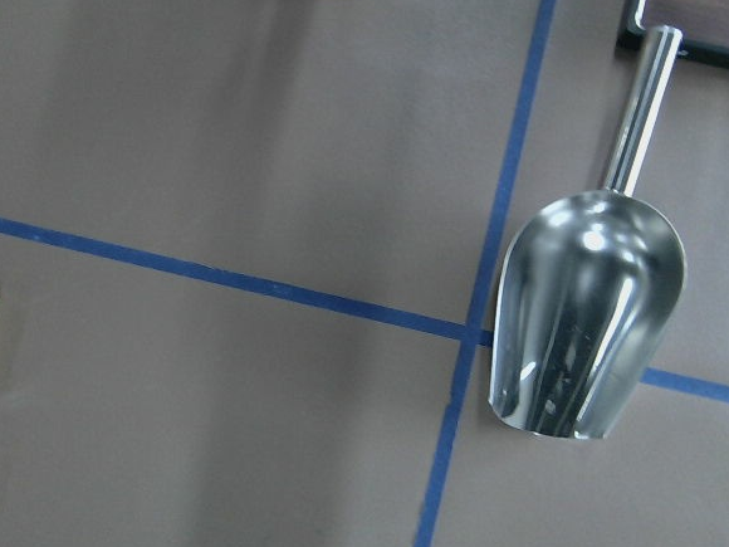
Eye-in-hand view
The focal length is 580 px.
What's the as-the-crow-flies distance from the metal scoop near (588, 316) to pixel (176, 390)?
Somewhere around 25.4 cm.
Please report the distance between the lens and the metal scoop near (588, 316).
It's roughly 33.2 cm from the lens.
How far does the camera sit from pixel (438, 503)?
It's 35.8 cm away.
